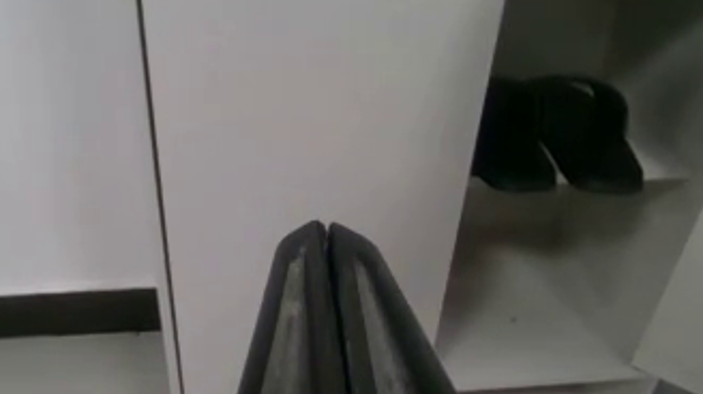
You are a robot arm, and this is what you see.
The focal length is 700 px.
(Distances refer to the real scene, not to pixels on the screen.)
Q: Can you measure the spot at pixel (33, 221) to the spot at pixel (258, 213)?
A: about 14.3 in
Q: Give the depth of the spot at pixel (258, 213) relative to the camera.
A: about 20.1 in
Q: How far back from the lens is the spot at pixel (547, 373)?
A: about 26.4 in
